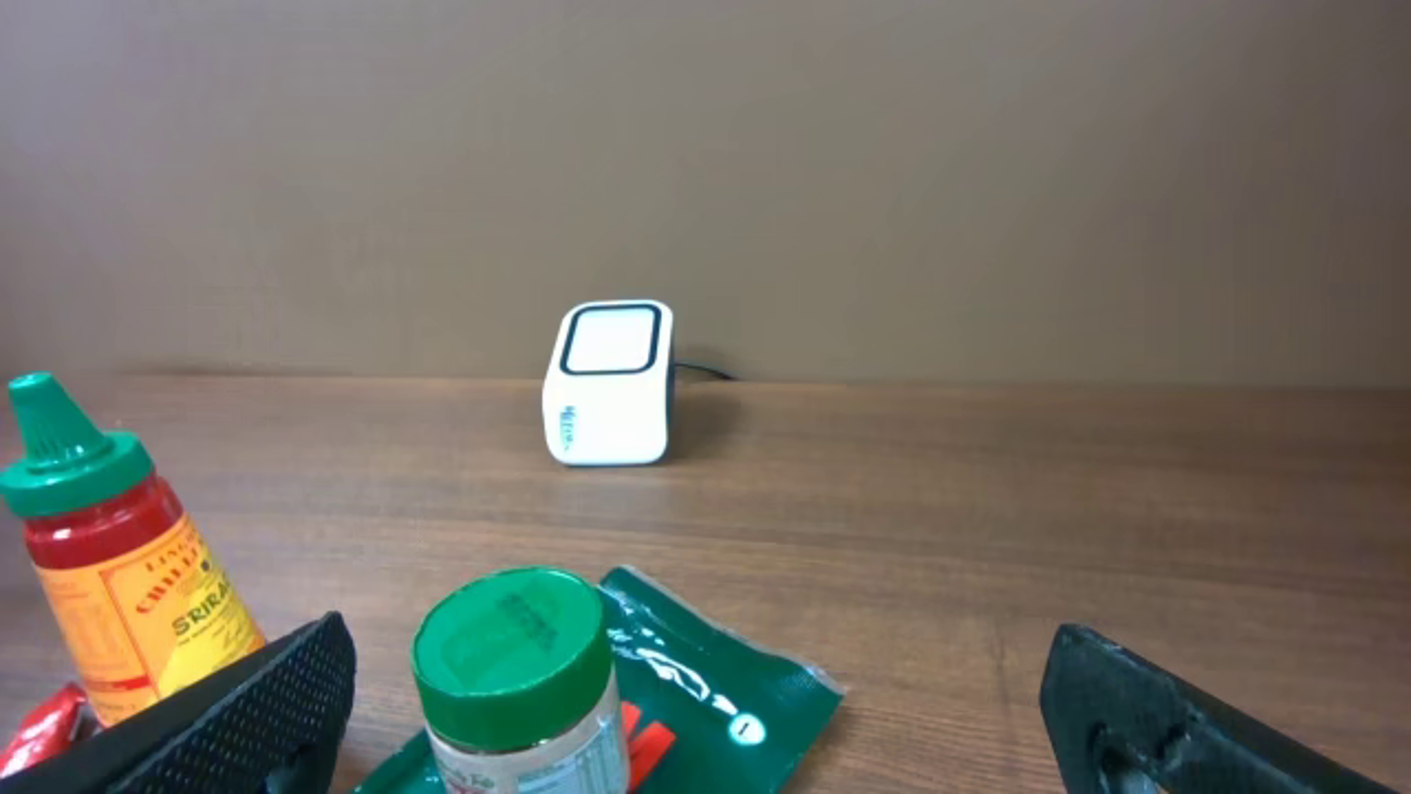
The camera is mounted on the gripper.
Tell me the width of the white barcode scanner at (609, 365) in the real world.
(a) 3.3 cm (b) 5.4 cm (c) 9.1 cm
(c)
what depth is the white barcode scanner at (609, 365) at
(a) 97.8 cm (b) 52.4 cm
(b)
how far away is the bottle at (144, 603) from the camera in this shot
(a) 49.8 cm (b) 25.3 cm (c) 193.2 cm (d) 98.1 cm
(b)
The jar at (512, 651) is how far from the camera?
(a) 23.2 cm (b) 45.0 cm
(a)
